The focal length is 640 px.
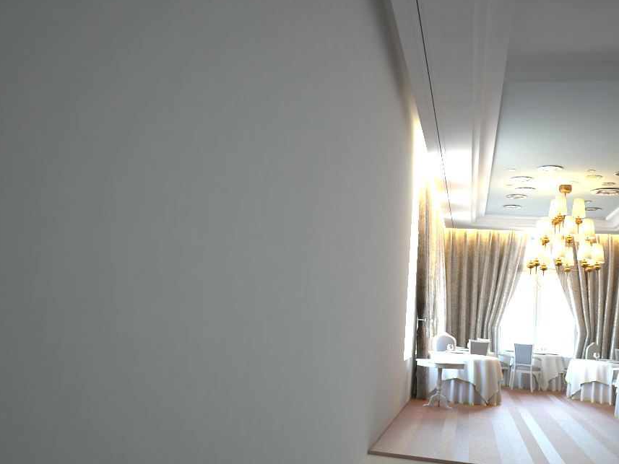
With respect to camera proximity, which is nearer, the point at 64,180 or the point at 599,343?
the point at 64,180

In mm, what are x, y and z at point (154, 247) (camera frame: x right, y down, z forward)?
(-491, 48, 2031)

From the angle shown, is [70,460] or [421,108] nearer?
[70,460]

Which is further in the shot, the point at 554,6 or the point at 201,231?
the point at 554,6

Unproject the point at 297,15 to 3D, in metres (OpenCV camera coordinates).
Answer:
(-0.06, -1.18, 3.51)

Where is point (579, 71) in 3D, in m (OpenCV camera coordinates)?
(3.16, -1.88, 7.55)

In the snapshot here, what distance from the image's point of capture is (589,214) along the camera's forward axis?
51.6 ft

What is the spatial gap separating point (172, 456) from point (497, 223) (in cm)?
1564

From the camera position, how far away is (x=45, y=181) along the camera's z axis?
59.2 inches

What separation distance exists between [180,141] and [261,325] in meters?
1.22

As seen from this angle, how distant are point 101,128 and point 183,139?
0.50 m

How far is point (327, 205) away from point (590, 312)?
1439 cm

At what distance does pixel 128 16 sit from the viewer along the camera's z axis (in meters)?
1.83

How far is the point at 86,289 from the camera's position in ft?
5.50

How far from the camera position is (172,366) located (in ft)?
7.16

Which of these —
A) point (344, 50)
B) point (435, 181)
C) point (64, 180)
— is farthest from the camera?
point (435, 181)

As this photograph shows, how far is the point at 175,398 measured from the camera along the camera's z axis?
2216 mm

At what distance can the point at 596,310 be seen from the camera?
16.8 meters

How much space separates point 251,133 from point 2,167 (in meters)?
1.58

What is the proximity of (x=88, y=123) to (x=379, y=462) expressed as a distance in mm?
5501

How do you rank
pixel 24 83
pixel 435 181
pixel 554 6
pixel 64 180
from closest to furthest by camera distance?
pixel 24 83
pixel 64 180
pixel 554 6
pixel 435 181

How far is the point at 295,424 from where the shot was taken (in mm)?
3792

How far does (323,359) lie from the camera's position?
4.48 m
